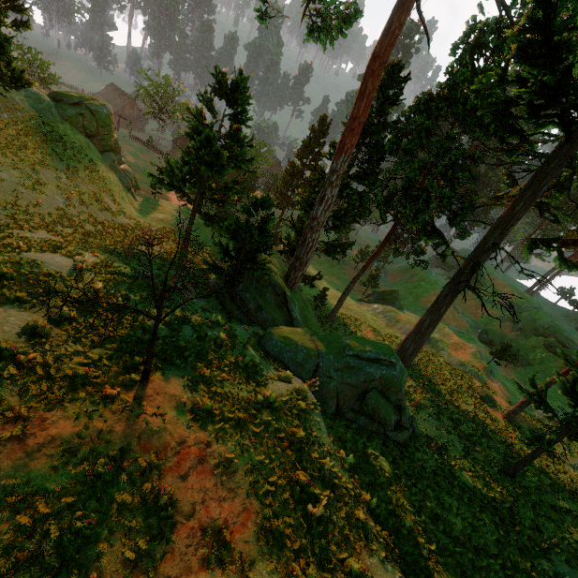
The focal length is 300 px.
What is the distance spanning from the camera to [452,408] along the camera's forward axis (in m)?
24.2

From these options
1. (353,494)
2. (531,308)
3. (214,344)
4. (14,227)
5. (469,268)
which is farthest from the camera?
(531,308)

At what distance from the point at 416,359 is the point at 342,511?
2749 cm

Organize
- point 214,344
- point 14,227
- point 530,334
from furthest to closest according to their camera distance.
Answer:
point 530,334 → point 14,227 → point 214,344

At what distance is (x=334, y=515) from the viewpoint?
8711 millimetres

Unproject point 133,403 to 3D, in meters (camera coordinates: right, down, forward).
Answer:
(-4.16, 3.06, 8.05)

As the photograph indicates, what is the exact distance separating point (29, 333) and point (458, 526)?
1664cm

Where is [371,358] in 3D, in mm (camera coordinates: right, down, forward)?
(4417, 3709, 16108)

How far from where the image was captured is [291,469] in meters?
9.03

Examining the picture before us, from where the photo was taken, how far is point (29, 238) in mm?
16019

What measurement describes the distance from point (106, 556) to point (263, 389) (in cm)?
643

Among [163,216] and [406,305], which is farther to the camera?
[406,305]

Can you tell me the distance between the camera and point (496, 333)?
5200 centimetres

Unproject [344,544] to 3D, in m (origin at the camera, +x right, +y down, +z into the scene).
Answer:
(1.49, 6.90, 8.18)

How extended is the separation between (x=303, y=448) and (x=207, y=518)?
3.96 meters

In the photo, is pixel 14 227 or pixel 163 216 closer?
pixel 14 227

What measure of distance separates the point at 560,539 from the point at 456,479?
5.11m

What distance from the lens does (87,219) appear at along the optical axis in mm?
25284

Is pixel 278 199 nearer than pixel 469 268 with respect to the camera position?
No

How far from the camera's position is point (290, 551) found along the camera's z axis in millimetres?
7321

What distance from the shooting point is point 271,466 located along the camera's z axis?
8.72 meters

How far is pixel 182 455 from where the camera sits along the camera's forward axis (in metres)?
7.66

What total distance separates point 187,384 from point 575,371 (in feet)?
62.1
